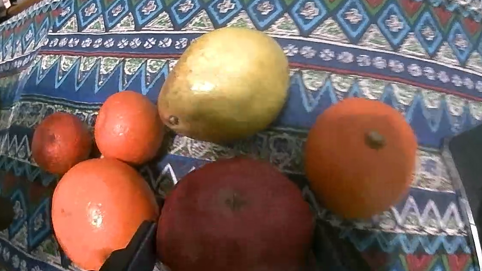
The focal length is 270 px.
Copying the photo's arrangement of the stemmed orange seen at 358,155 and the yellow-green mango onto a shelf, which side would the yellow-green mango occupy, left or right? Answer: left
Rotating the image by a half turn, which half holds the stemmed orange seen at 358,155, right or left? Answer: left
